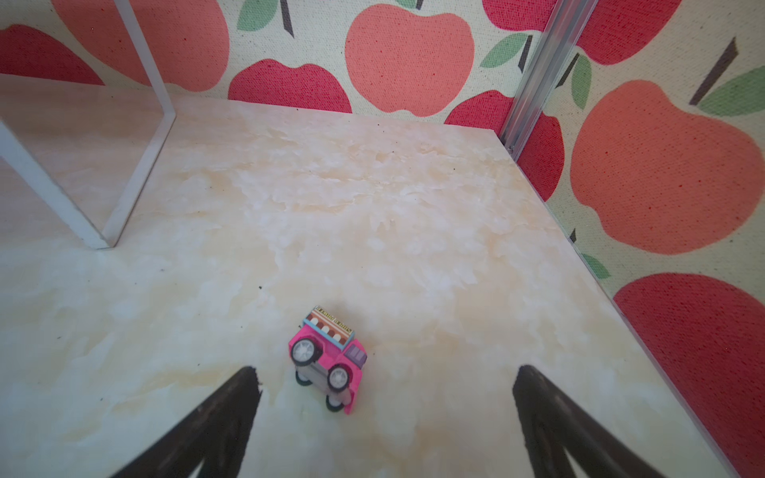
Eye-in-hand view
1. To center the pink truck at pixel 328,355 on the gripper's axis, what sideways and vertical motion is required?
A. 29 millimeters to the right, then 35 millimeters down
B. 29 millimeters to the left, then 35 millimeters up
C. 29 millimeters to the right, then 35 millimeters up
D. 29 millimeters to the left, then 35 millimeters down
D
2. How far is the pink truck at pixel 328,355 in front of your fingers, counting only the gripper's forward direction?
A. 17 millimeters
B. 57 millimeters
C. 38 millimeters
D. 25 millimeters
C
